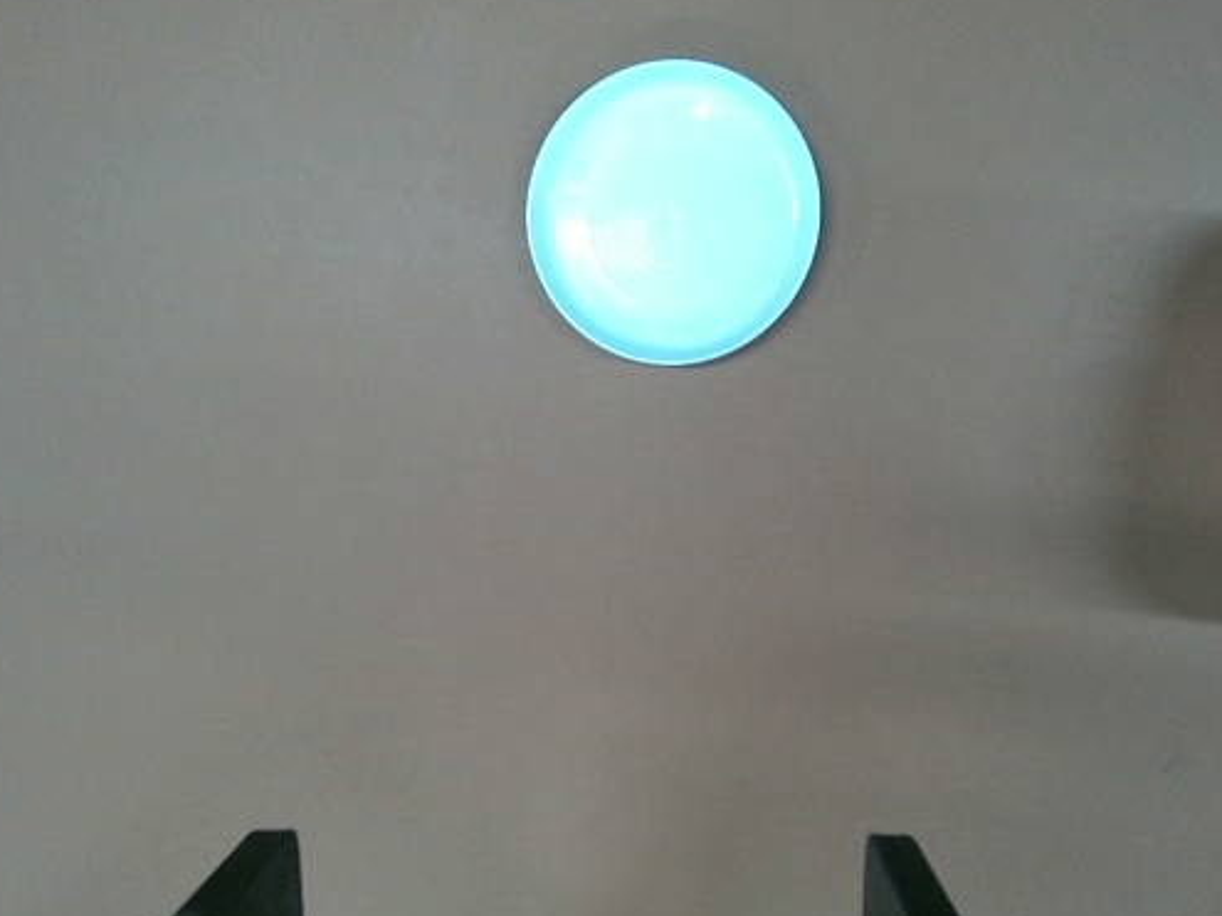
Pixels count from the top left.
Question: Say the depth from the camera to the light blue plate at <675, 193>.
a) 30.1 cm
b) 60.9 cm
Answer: b

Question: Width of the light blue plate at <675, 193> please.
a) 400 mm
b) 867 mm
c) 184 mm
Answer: c

